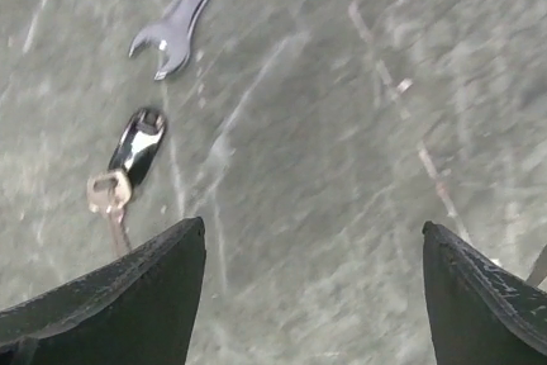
With sorted(objs, key=lambda o: o.x), would the wrench located at (167, 36) appear after or before a detection at the image's centre column?
=> Before
If someone accidentally deleted half the image and the key located at (106, 185) survived, which half went, right or left?
=> Right
